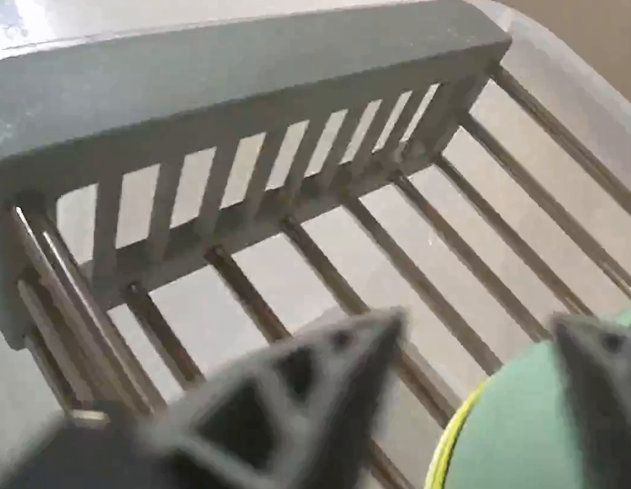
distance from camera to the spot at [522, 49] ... 10.2 inches
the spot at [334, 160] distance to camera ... 9.8 inches
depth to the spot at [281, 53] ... 7.5 inches
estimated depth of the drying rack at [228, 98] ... 6.7 inches
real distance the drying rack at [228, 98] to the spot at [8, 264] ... 2.8 inches
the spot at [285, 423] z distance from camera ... 3.4 inches
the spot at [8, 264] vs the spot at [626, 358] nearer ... the spot at [626, 358]
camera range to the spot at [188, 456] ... 3.2 inches
